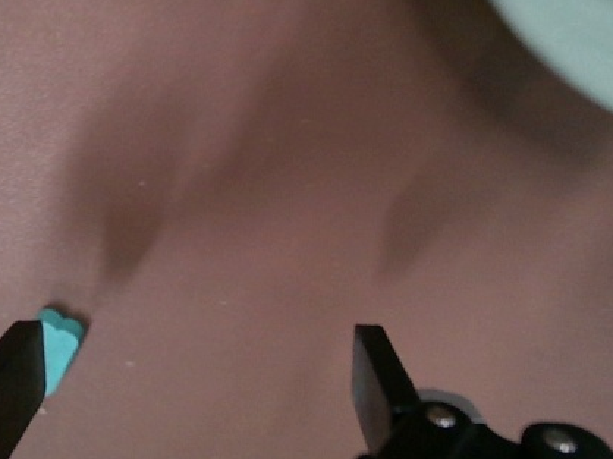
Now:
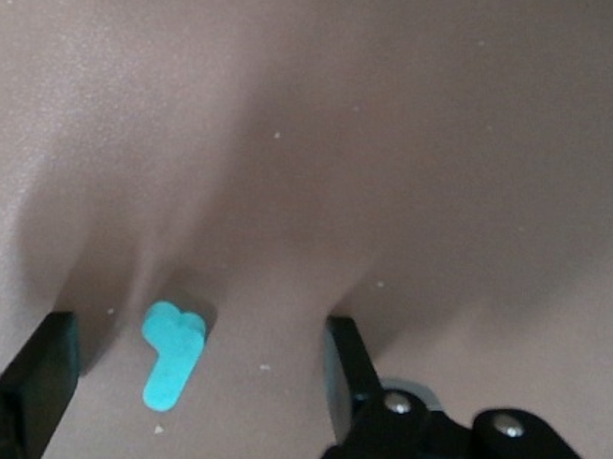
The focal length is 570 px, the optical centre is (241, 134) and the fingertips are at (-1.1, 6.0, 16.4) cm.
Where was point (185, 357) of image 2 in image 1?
[62, 355]
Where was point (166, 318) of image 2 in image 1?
[48, 324]
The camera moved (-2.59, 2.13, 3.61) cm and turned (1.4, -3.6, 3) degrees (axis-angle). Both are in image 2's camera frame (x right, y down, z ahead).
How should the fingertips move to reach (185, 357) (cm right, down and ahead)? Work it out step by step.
Same point in image 1: (62, 355)
Lens distortion: small
Corrected for the turn = (62, 355) rotated by (-1.4, 3.6, -3) degrees = (111, 375)
Disparity in x = 111 - 185 = -74 px
Pixels from centre = 111 - 241 = -130 px
Depth = (focal length * move right - pixels from centre * move ahead) / disparity = (570 * (-2.59) - (-130) * 3.61) / (-74) = (-1476.3 - (-469.3)) / (-74) = -1007 / (-74) = 13.6 cm
Right of the camera = (x - centre x) * depth / focal length = (185 - 241) * 13.6 / 570 = -1.3 cm
Down from the camera = (y - centre y) * depth / focal length = (357 - 134) * 13.6 / 570 = 5.3 cm
Offset = (right, down, depth) - fingertips = (-1.3, 5.3, 13.6) - (-1.1, 6.0, 16.4) = (-0.2, -0.7, -2.8) cm
Between the fingers? maybe
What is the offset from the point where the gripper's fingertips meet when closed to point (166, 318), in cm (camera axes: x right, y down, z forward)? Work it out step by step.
Same point in image 1: (48, 324)
Lens distortion: small
Corrected for the turn = (48, 324) rotated by (-1.4, 3.6, -3) degrees = (96, 345)
Disparity in x = 96 - 166 = -70 px
Pixels from centre = 96 - 241 = -145 px
Depth = (focal length * move right - pixels from centre * move ahead) / disparity = (570 * (-2.59) - (-145) * 3.61) / (-70) = (-1476.3 - (-523.45)) / (-70) = -952.85 / (-70) = 13.6 cm
Right of the camera = (x - centre x) * depth / focal length = (166 - 241) * 13.6 / 570 = -1.8 cm
Down from the camera = (y - centre y) * depth / focal length = (318 - 134) * 13.6 / 570 = 4.4 cm
Offset = (right, down, depth) - fingertips = (-1.8, 4.4, 13.6) - (-1.1, 6.0, 16.4) = (-0.7, -1.6, -2.8) cm
Between the fingers? no
